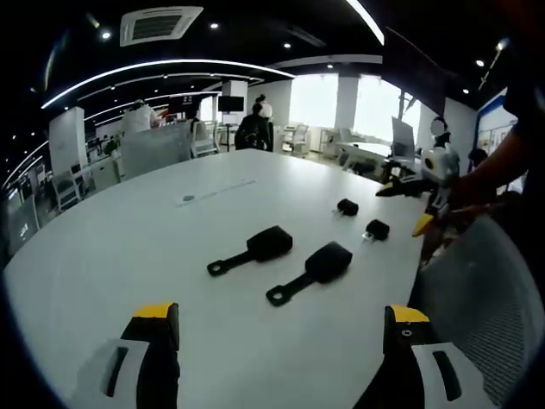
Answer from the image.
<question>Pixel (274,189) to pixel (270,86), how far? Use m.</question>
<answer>roughly 6.103 metres</answer>
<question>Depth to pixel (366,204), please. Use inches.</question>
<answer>roughly 20.3 inches</answer>
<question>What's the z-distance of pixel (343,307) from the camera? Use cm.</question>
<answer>roughly 22.0 centimetres</answer>
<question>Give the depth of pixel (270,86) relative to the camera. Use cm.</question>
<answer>roughly 525.5 centimetres</answer>
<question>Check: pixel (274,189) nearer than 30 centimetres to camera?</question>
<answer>no</answer>
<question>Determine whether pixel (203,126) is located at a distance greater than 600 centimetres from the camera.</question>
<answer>no</answer>
